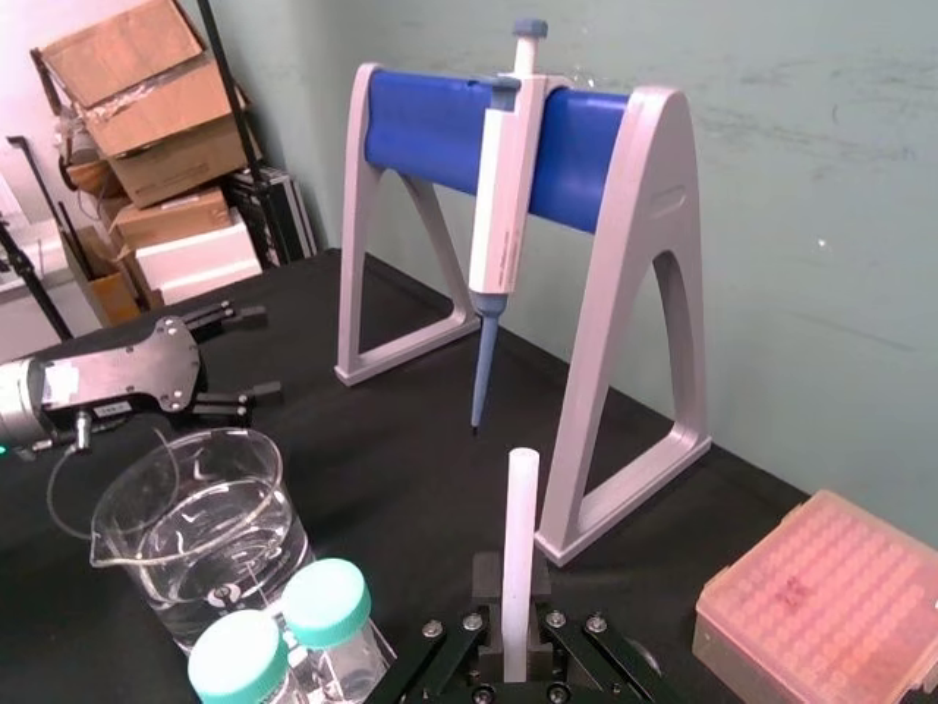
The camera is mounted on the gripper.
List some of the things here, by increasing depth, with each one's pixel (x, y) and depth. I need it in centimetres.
1. bottle with teal cap: [242, 657], 21.0 cm
2. bottle with teal cap: [326, 606], 22.6 cm
3. blue and gray pipette stand: [620, 170], 27.5 cm
4. pink pipette tip box: [837, 605], 27.8 cm
5. white pipette: [512, 122], 30.0 cm
6. glass beaker: [205, 524], 32.1 cm
7. brown cardboard box: [94, 63], 144.8 cm
8. brown cardboard box: [191, 94], 151.7 cm
9. brown cardboard box: [175, 219], 157.9 cm
10. brown cardboard box: [183, 162], 160.3 cm
11. brown cardboard box: [119, 305], 200.1 cm

